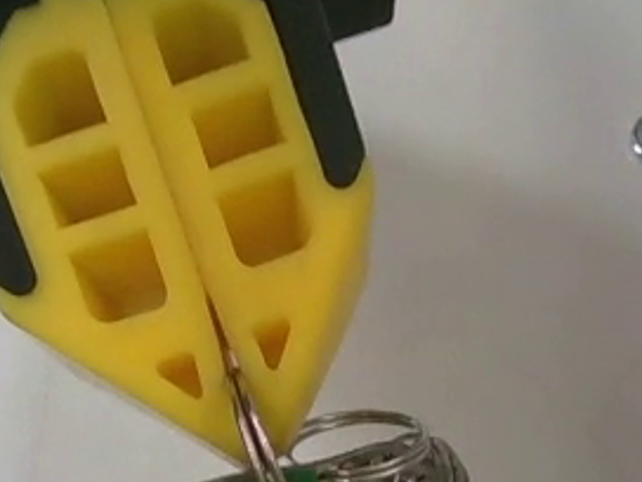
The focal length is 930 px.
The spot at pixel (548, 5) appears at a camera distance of 45.8 cm.
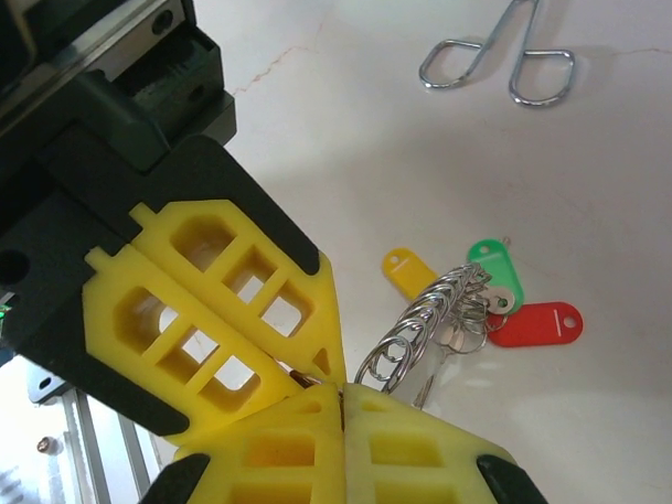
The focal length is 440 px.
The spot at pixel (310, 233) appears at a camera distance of 30.1 cm.
